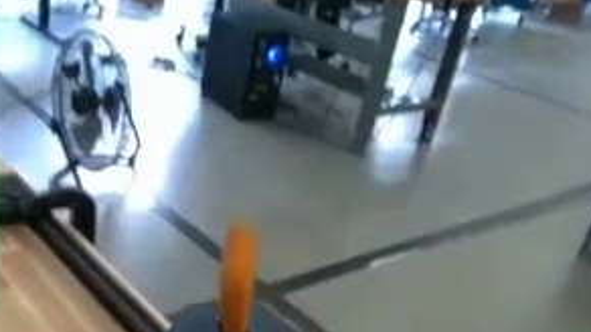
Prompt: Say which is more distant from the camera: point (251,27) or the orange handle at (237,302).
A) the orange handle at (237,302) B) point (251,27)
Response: B

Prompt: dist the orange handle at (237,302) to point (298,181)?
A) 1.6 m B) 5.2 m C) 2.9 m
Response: C

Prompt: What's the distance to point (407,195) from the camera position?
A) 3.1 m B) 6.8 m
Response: A

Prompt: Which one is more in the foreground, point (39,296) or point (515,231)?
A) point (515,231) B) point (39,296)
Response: B

